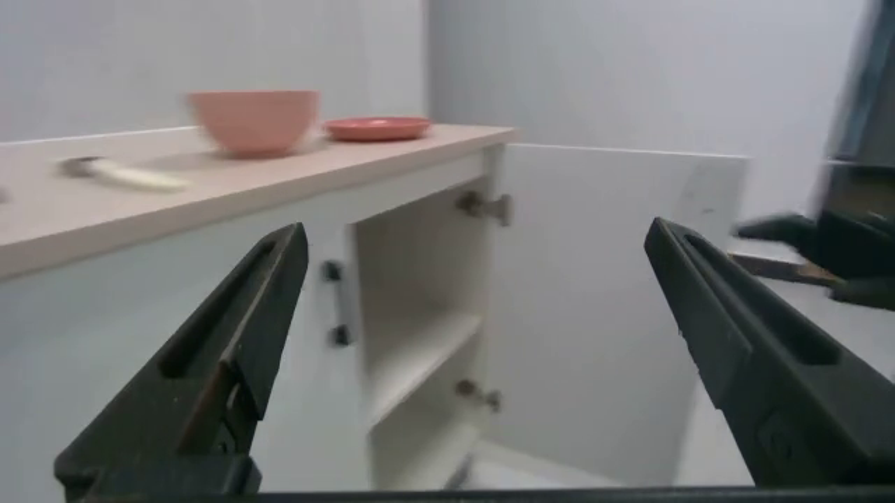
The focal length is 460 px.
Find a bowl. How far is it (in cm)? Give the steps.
Pixel: (256, 120)
Edges: (200, 124), (312, 124)
Size in the image = 312 - 200 = 112 px
Real size ≈ 12.2 cm
Distance from the camera = focal length * real size / size in the image = 460 * 12.2 / 112 = 50.1 cm
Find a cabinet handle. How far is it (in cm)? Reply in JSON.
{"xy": [340, 334], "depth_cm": 53.9}
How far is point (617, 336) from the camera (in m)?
0.840
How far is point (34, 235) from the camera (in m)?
0.277
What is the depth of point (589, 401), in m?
0.902
